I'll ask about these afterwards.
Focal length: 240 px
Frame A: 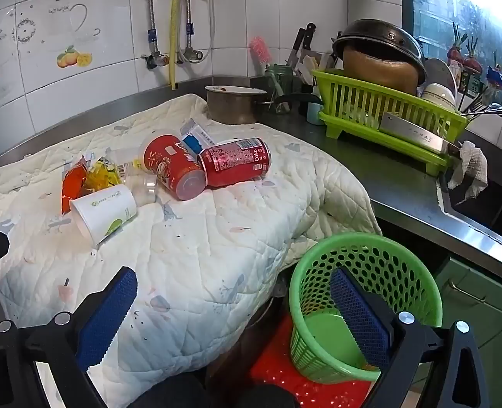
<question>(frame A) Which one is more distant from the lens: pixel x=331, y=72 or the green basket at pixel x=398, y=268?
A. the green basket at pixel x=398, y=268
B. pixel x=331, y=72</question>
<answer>B</answer>
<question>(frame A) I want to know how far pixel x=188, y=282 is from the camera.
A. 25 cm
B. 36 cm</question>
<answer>A</answer>
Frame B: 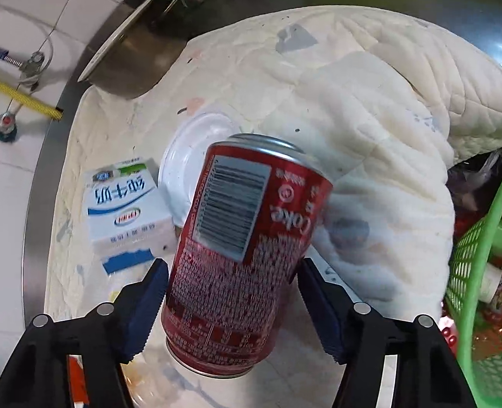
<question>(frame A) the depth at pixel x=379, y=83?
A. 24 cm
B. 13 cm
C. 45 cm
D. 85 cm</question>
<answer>C</answer>
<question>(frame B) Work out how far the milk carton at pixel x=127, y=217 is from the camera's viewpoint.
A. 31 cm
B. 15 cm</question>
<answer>B</answer>
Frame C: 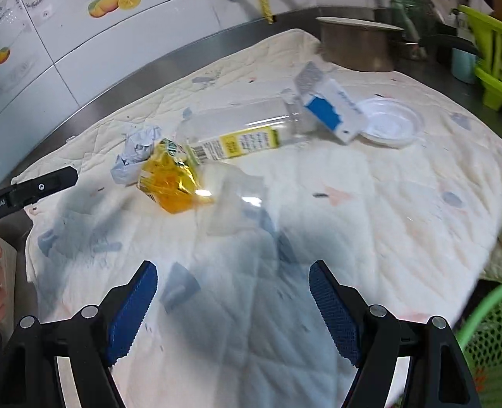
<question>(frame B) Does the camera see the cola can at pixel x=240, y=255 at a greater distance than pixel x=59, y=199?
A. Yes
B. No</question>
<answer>B</answer>
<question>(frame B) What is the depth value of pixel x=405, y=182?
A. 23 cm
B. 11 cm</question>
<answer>B</answer>
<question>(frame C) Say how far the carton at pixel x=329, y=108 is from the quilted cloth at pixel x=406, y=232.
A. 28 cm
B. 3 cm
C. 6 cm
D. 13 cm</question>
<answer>D</answer>
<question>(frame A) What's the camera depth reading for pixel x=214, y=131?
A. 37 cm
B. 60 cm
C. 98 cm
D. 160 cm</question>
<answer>B</answer>
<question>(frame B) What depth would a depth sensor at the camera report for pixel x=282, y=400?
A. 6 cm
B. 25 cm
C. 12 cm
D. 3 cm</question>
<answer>C</answer>
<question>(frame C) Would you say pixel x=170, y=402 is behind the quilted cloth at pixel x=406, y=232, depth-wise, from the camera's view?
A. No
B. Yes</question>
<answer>A</answer>
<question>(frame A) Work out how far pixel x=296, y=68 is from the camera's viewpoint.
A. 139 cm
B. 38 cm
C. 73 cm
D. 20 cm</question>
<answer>C</answer>
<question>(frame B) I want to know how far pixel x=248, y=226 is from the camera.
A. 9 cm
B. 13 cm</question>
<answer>A</answer>
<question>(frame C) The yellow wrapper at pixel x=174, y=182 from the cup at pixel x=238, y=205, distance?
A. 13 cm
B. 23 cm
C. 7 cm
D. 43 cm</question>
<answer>C</answer>
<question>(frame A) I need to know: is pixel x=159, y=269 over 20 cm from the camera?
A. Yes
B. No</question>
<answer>A</answer>
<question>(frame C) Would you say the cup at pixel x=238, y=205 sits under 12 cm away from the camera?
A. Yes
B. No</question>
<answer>B</answer>
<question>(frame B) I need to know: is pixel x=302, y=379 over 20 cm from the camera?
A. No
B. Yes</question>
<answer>A</answer>
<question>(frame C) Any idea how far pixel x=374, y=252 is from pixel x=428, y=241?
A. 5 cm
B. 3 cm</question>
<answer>A</answer>
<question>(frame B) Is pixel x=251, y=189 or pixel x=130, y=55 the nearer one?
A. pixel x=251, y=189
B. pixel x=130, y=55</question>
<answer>A</answer>
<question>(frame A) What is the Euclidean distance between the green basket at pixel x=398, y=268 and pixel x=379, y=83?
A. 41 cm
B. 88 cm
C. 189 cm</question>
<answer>A</answer>
